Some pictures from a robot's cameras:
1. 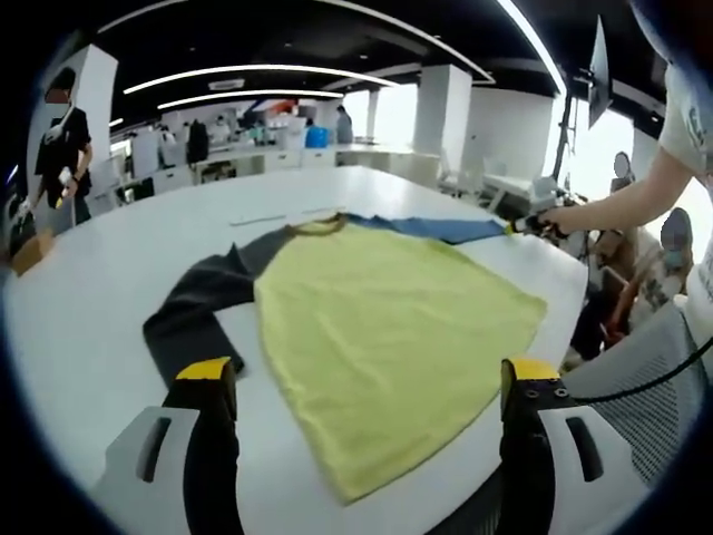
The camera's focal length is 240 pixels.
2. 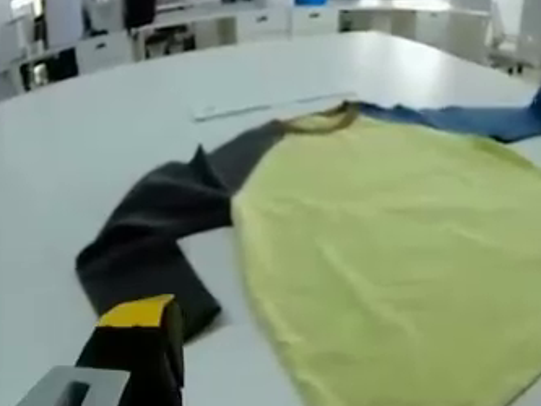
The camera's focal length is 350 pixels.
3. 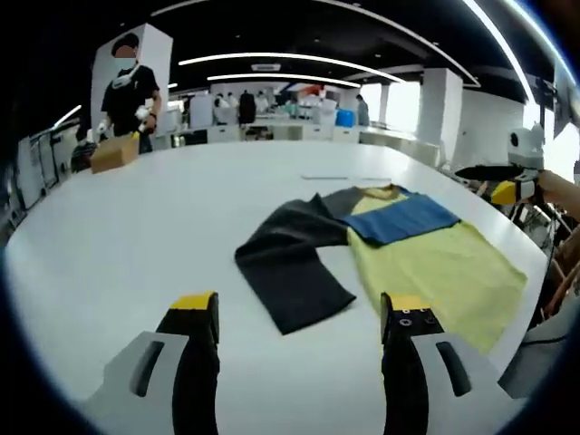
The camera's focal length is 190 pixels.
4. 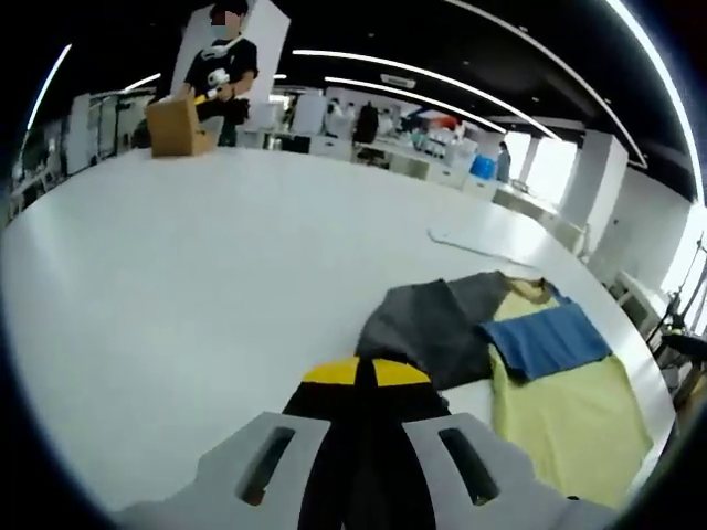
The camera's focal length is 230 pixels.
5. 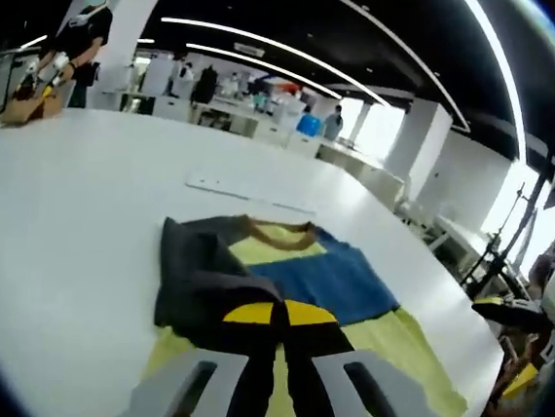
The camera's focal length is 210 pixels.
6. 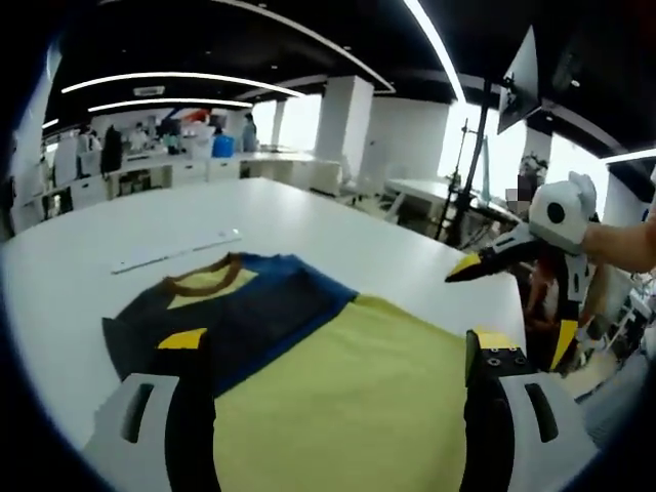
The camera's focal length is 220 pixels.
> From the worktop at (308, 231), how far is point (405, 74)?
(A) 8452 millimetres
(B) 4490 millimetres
B
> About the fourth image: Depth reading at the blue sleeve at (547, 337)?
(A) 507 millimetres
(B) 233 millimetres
B
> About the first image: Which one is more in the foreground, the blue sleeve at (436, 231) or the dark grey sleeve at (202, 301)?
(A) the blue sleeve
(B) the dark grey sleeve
B
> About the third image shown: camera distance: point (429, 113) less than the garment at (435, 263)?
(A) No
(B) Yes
A
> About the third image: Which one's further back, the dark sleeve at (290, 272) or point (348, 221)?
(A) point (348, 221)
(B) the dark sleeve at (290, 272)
A
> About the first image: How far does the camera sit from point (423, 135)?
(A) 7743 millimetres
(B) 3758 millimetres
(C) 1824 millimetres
B
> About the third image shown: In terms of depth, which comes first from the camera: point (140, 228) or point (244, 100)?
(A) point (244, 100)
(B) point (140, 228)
B
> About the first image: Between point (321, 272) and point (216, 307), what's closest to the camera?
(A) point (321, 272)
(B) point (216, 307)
B
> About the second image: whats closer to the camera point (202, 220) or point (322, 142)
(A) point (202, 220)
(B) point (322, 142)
A
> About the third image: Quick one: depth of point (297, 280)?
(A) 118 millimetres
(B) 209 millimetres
B
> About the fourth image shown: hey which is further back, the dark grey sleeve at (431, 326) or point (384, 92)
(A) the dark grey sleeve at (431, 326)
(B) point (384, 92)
B
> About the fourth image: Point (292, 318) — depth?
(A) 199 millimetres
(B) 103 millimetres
A
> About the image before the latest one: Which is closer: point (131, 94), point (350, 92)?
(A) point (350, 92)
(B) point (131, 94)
B
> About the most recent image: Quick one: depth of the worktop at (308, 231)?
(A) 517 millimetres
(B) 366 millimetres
A
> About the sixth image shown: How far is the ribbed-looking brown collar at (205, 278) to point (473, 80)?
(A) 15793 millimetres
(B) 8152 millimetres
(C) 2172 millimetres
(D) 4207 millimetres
D
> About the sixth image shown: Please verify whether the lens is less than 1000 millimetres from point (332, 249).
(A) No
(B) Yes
B
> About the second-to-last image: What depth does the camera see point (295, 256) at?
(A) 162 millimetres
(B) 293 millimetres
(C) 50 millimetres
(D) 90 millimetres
B
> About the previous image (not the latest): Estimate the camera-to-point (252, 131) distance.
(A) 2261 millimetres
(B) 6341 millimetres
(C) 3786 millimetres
A
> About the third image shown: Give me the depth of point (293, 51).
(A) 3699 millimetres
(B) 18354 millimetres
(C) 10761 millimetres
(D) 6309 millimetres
A
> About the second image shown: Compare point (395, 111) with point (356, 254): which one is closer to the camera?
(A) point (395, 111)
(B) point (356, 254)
B
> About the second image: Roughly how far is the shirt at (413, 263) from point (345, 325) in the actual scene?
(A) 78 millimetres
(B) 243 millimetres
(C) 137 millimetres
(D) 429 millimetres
A
